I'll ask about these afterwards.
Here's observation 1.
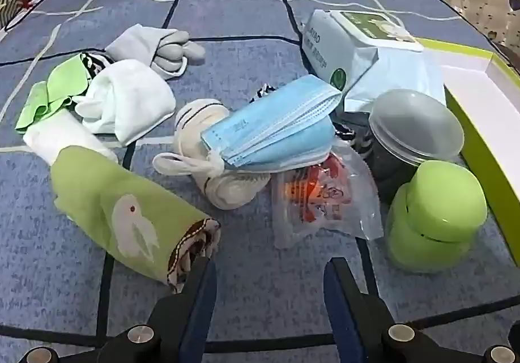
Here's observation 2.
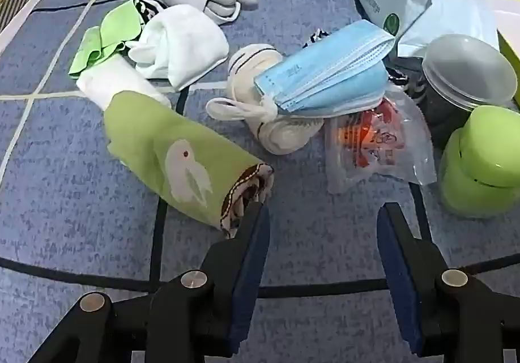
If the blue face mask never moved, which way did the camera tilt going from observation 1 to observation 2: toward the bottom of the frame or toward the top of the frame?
Toward the bottom of the frame.
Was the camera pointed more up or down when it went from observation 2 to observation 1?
Up.
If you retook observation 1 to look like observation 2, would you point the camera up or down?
Down.
